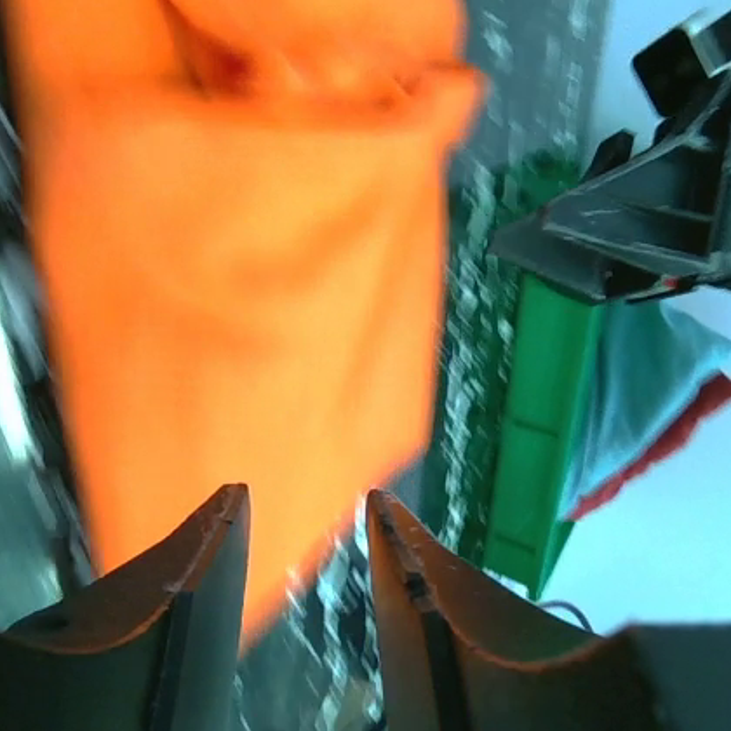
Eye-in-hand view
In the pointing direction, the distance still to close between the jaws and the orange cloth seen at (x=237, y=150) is 3.5 inches.
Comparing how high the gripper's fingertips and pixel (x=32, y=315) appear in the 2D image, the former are lower.
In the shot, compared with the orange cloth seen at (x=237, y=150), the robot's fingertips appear lower.
